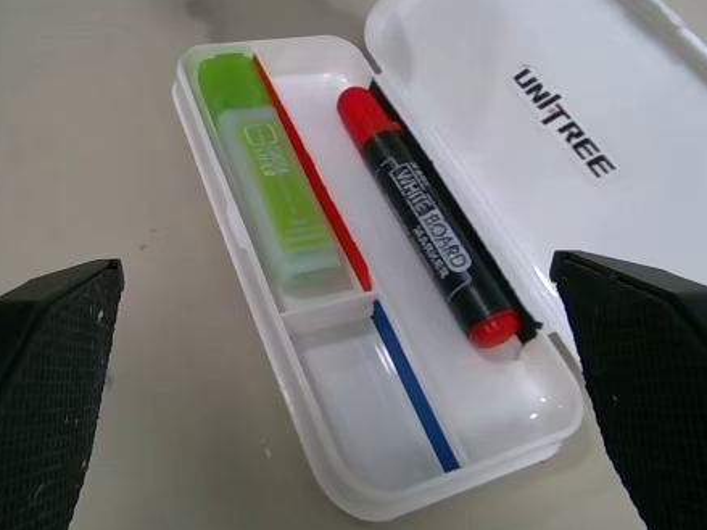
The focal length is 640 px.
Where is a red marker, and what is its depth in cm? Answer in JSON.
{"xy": [464, 282], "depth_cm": 21.5}
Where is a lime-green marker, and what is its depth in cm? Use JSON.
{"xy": [295, 244], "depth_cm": 21.5}
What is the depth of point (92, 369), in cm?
8.8
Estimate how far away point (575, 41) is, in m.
0.218
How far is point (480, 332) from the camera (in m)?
0.209
